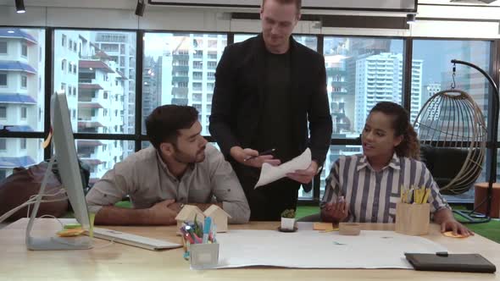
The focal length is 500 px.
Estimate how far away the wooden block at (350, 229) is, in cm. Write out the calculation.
Edge pixels: (338, 228), (360, 229)
Actual span parallel to the image plane ≈ 7.5 cm
Span in the image = √((360 - 338)² + (229 - 228)²) = 22 px
Distance = focal length × actual span / span in the image = 500 × 7.5 / 22 = 170.5 cm
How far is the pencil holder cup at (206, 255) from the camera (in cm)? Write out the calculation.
Edge pixels: (189, 255), (218, 255)
Actual span parallel to the image plane ≈ 7.5 cm
Span in the image = 218 - 189 = 29 px
Distance = focal length × actual span / span in the image = 500 × 7.5 / 29 = 129.3 cm
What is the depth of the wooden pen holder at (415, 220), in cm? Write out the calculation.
Edge pixels: (395, 219), (429, 219)
Actual span parallel to the image plane ≈ 11.9 cm
Span in the image = 429 - 395 = 34 px
Distance = focal length × actual span / span in the image = 500 × 11.9 / 34 = 175.0 cm
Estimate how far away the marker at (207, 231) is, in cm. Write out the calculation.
Edge pixels: (208, 216), (205, 243)
Actual span parallel to the image plane ≈ 6.9 cm
Span in the image = √((208 - 205)² + (243 - 216)²) = 27 px
Distance = focal length × actual span / span in the image = 500 × 6.9 / 27 = 127.8 cm
